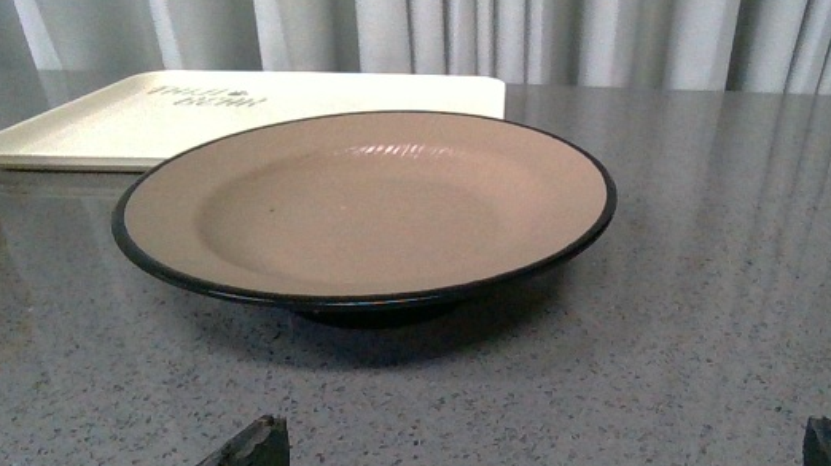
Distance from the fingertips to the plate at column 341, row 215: 26.3 cm.
